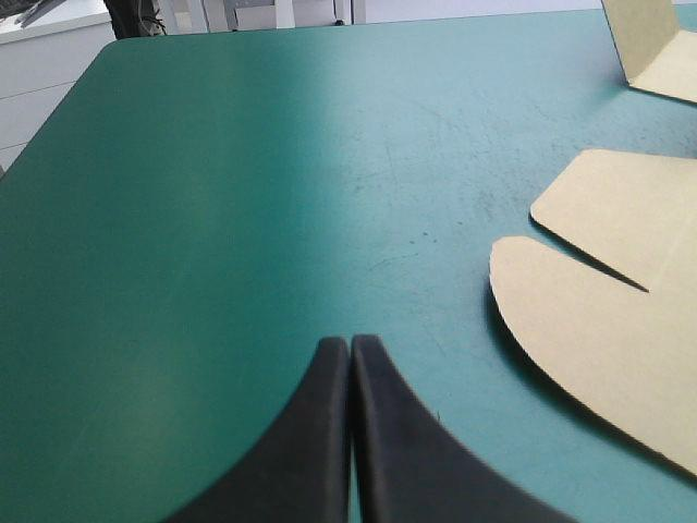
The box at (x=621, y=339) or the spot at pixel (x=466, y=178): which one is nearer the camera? the box at (x=621, y=339)
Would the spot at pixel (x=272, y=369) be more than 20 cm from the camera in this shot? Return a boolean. true
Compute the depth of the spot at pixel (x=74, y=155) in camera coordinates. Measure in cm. 51.1 cm
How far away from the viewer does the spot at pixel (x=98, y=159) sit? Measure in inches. 19.8 in
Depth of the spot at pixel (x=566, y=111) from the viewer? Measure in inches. 20.6 in
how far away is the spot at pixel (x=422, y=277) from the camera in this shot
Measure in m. 0.367 m
